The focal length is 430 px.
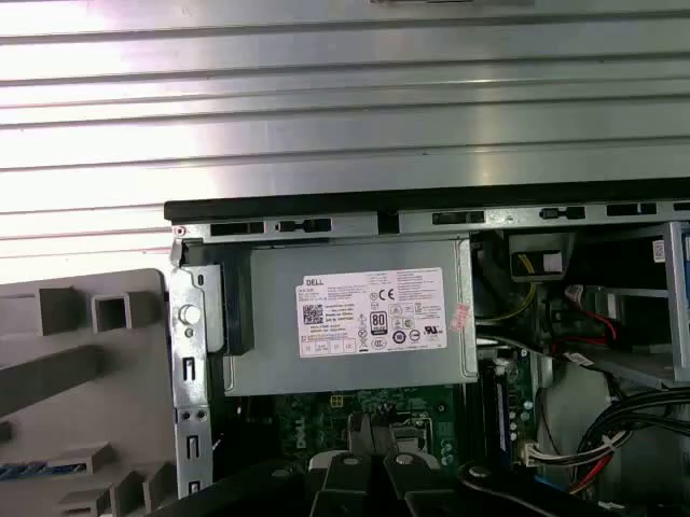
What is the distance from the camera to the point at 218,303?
0.211m

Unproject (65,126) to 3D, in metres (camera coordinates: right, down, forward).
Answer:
(-0.251, -0.125, 0.382)

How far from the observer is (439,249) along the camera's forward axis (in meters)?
0.225

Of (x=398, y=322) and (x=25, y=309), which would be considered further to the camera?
(x=25, y=309)

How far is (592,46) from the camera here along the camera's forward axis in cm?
39.1

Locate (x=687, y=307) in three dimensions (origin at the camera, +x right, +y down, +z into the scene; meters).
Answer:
(0.187, 0.024, 0.230)

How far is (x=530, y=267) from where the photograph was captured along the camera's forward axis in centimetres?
23.2

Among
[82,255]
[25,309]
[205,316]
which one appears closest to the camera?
[205,316]

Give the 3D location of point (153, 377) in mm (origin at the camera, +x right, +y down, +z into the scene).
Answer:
(-165, 99, 370)

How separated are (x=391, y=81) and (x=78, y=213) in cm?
30.7

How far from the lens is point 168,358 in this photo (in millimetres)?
372

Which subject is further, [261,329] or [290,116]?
[290,116]

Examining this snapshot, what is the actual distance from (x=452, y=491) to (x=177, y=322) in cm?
15.7

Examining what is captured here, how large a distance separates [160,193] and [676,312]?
1.272 ft

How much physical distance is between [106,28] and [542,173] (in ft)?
1.375

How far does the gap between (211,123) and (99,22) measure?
0.139m

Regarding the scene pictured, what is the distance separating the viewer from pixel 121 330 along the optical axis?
37.0 centimetres

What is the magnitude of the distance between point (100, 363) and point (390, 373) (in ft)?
0.914

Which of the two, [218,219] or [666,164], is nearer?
[218,219]

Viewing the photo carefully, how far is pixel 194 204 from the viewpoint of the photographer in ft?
0.690

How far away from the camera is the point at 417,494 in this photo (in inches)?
3.66

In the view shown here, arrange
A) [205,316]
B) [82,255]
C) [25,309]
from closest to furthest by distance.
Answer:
[205,316] → [25,309] → [82,255]

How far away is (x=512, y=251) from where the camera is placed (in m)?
0.230
